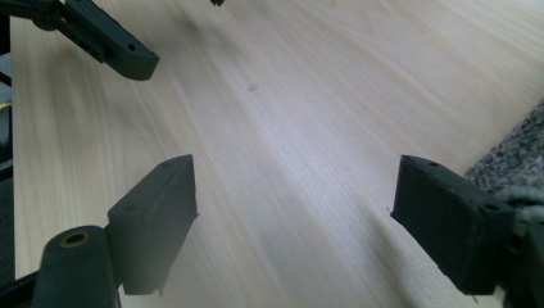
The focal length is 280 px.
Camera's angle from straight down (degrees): 31°
